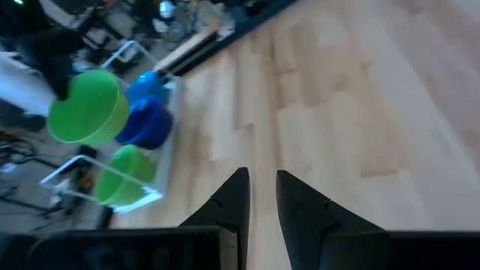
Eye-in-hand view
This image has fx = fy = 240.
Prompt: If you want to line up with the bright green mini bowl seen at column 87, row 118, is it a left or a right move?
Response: left

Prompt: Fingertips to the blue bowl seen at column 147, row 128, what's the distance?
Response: 41.4 centimeters

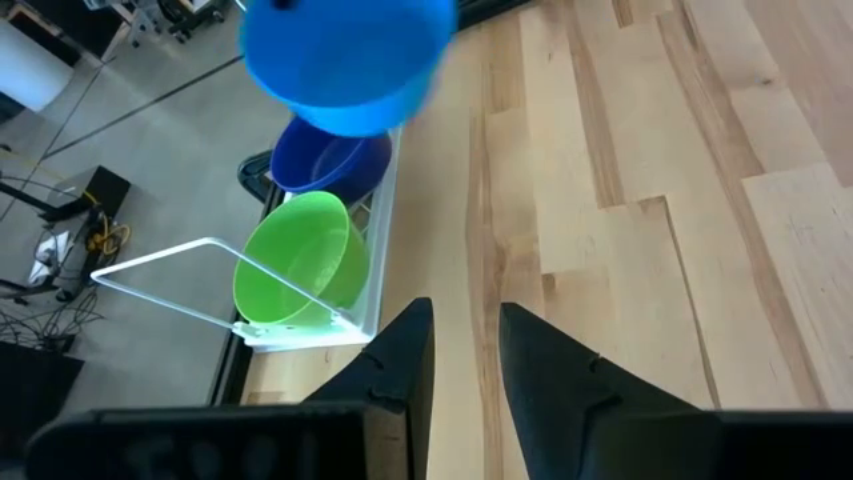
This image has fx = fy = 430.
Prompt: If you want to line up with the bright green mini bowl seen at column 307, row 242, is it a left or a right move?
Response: left

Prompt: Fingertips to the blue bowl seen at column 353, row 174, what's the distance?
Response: 28.0 centimeters

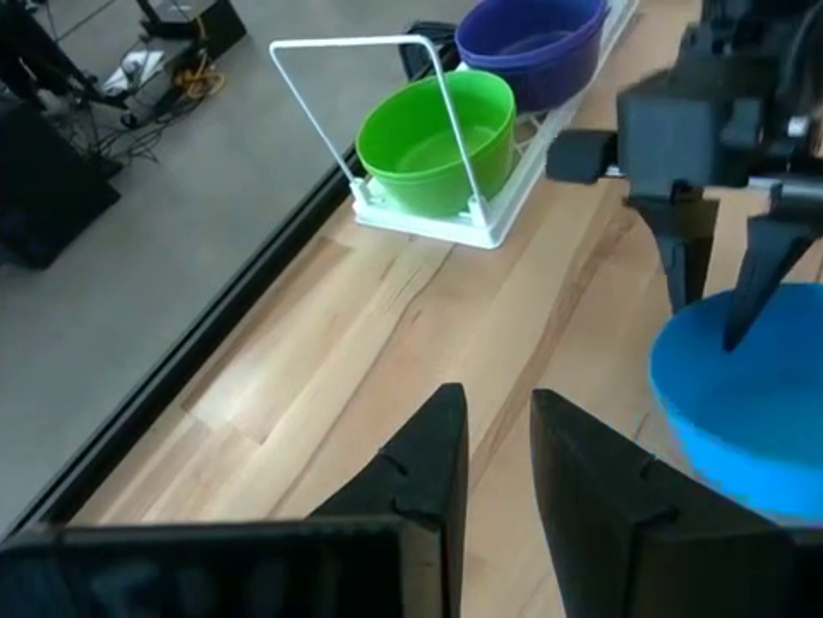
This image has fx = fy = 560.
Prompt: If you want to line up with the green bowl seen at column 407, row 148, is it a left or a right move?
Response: left

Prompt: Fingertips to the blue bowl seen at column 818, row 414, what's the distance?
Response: 22.0 centimeters

